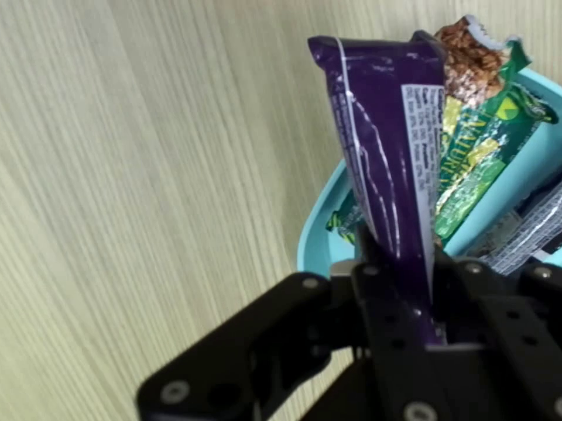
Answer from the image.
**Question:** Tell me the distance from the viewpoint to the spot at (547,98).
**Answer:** 21.7 cm

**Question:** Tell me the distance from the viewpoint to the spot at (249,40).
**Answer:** 23.5 cm

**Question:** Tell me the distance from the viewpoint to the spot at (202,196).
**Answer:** 27.1 cm

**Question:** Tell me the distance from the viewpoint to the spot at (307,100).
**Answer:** 24.5 cm

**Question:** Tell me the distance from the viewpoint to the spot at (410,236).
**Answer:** 12.9 cm

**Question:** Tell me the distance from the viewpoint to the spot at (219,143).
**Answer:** 25.8 cm

